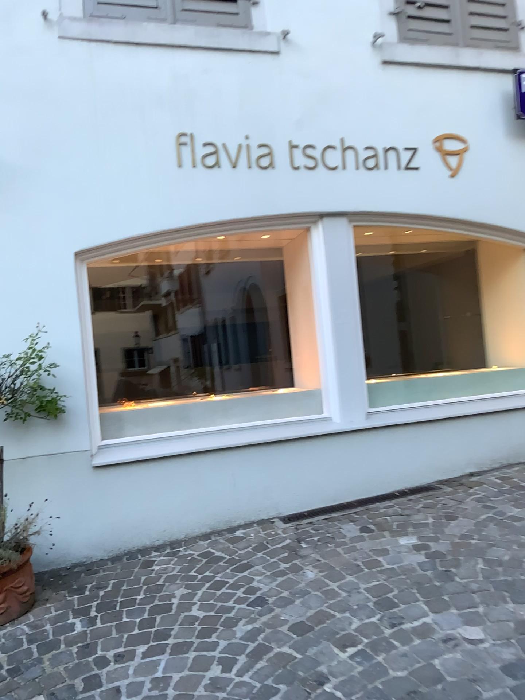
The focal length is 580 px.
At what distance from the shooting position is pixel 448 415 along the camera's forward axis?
12.8ft

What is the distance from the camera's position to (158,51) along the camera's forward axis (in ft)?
11.3

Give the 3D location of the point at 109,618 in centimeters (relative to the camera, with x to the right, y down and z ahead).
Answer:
(-67, 122, 258)

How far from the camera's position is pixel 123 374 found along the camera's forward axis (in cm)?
352

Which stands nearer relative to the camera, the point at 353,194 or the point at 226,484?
the point at 226,484

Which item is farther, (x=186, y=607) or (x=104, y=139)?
(x=104, y=139)

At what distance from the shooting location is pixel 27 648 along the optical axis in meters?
2.40

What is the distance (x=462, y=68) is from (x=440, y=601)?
11.5 ft

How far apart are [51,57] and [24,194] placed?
0.80m

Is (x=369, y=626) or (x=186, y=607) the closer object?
(x=369, y=626)

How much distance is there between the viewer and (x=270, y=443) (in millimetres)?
3545

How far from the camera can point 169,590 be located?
9.10ft

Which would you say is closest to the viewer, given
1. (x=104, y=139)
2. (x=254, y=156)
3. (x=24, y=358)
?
(x=24, y=358)

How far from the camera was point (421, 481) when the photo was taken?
3811 mm

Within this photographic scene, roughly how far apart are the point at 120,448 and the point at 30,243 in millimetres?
1248

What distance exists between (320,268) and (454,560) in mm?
1919

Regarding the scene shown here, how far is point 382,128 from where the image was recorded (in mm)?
3900

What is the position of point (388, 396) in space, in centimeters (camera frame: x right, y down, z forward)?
(87, 37, 400)

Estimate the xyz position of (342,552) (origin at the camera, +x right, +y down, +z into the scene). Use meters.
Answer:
(0.41, 1.07, 2.96)

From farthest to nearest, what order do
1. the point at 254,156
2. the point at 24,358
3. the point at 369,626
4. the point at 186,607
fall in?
the point at 254,156 → the point at 24,358 → the point at 186,607 → the point at 369,626

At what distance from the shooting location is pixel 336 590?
2.56 m

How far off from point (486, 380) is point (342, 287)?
1.34 meters

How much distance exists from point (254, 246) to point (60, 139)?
4.52 feet
